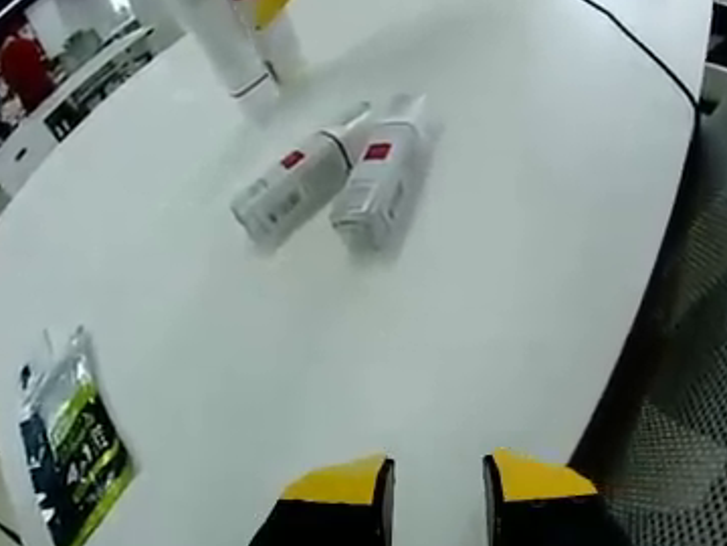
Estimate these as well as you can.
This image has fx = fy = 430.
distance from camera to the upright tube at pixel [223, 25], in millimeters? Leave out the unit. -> 332
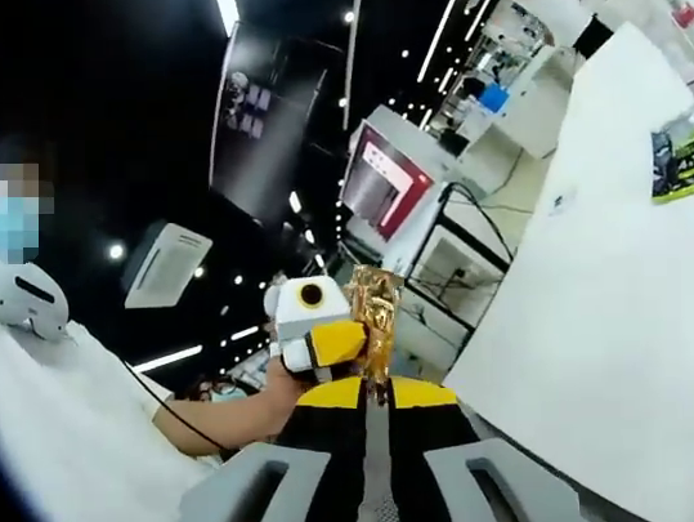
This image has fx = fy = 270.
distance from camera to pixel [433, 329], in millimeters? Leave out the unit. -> 1709
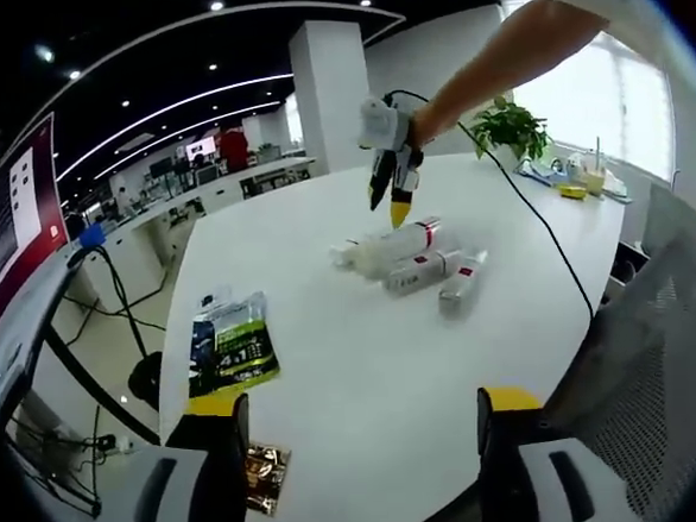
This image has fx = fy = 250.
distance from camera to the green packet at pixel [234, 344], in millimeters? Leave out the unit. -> 267
